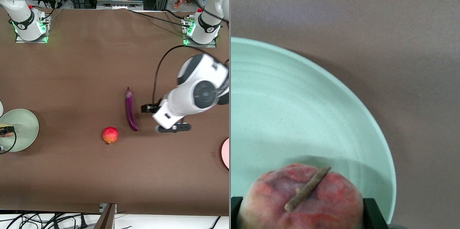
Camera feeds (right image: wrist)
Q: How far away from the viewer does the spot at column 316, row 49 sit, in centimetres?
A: 15.7 centimetres
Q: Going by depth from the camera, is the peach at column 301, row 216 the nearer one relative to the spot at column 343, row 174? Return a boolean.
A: true
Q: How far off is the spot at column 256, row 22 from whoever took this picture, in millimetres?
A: 149 millimetres
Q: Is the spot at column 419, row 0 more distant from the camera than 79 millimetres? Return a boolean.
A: true
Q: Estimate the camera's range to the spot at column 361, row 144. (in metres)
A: 0.168 metres
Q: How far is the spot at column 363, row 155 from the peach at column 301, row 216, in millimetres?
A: 71 millimetres
